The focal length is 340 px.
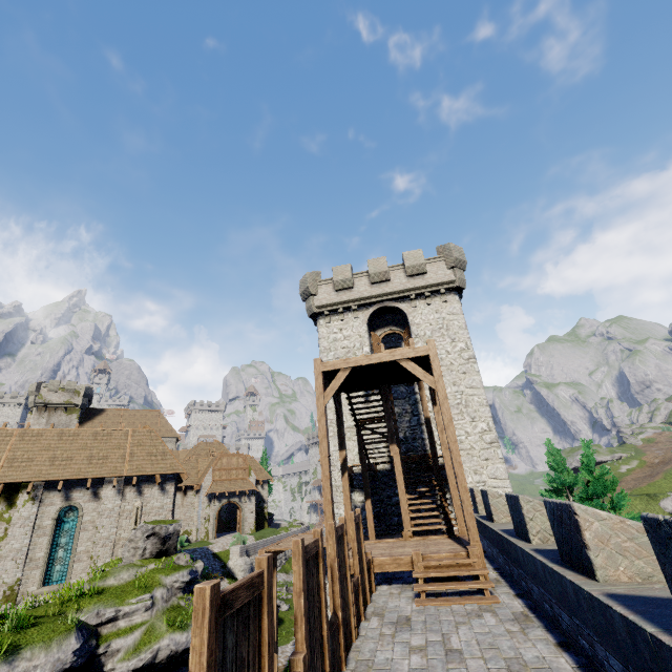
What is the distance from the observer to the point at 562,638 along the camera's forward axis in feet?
17.9

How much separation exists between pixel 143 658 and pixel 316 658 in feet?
48.5

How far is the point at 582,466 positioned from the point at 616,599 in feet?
72.4

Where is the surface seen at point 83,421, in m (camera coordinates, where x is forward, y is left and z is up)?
(55.91, 42.02, -14.24)

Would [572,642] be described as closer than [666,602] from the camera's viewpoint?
No

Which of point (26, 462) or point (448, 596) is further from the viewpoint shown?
point (26, 462)

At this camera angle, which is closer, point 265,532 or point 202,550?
point 202,550

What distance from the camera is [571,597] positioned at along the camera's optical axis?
4.89m

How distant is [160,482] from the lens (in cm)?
2164

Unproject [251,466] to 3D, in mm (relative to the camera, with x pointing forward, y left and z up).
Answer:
(46531, 11706, -18104)

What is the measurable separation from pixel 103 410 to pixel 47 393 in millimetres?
8536

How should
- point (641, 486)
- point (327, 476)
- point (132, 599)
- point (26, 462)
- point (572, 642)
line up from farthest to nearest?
1. point (641, 486)
2. point (26, 462)
3. point (132, 599)
4. point (327, 476)
5. point (572, 642)

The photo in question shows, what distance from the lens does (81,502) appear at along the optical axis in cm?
1973

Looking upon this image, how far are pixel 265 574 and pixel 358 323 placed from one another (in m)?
20.3

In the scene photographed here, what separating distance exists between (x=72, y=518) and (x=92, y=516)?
1.00 m

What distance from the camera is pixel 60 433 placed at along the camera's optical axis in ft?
70.5

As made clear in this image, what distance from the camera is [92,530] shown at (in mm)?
19531

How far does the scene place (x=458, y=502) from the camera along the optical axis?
11.8 metres

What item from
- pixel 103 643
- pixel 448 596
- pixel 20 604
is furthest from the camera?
pixel 20 604

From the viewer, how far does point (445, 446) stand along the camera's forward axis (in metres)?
12.5

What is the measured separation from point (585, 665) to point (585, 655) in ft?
0.48

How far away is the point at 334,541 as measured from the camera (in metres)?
5.85

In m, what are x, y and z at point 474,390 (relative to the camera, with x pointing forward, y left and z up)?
(19.89, -8.17, -3.20)
